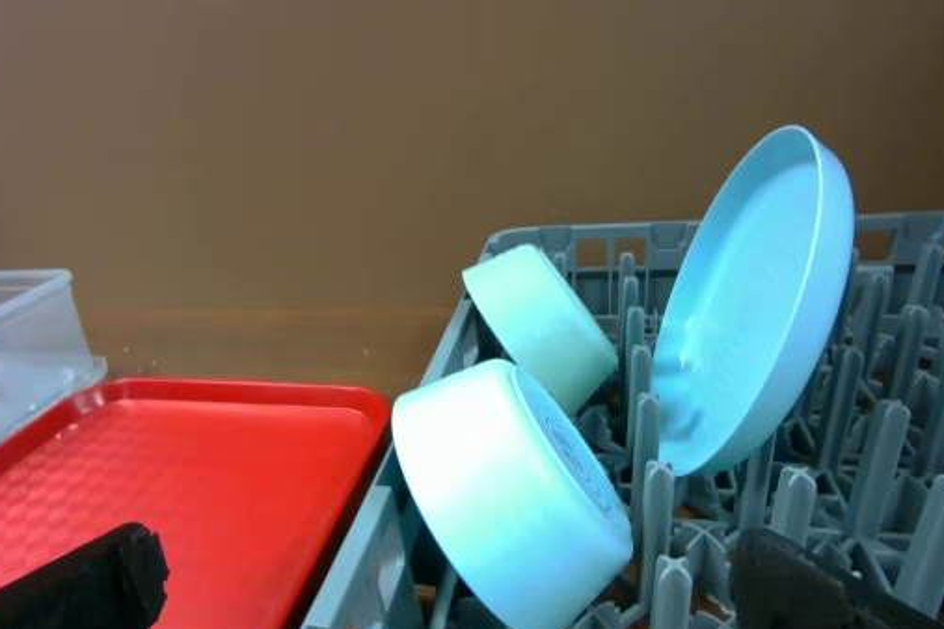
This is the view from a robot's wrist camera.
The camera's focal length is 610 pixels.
Question: How far is the grey rack at column 894, row 477 from where the fingertips are?
Answer: about 31.2 cm

